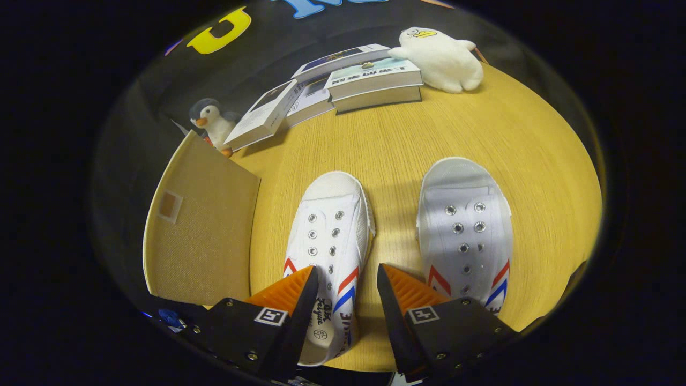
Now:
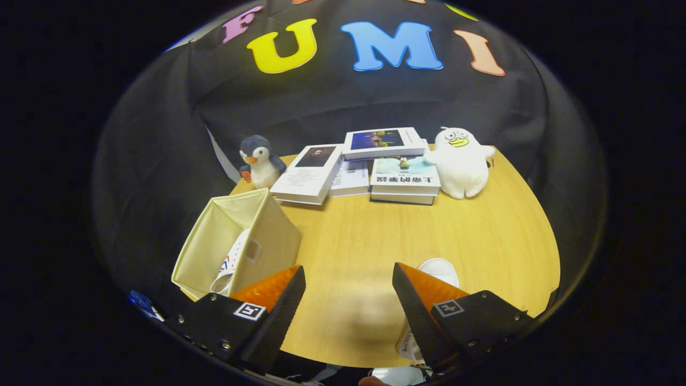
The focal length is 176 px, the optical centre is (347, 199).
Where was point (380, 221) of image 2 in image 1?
[352, 131]
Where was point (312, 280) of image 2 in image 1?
[270, 232]
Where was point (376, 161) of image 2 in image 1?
[333, 72]
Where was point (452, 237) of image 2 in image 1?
[466, 133]
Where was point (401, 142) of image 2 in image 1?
[360, 52]
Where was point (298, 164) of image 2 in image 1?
[252, 109]
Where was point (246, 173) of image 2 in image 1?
[207, 140]
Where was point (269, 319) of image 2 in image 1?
on the gripper
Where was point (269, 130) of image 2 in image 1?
[228, 97]
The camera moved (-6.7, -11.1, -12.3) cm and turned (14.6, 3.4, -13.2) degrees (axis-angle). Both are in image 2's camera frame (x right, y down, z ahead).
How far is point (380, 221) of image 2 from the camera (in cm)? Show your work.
In image 1: (352, 131)
Lens distortion: too large to triangulate
Depth: about 41.0 cm
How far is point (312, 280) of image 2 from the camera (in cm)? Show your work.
In image 1: (270, 232)
Lens distortion: too large to triangulate
Depth: about 33.6 cm
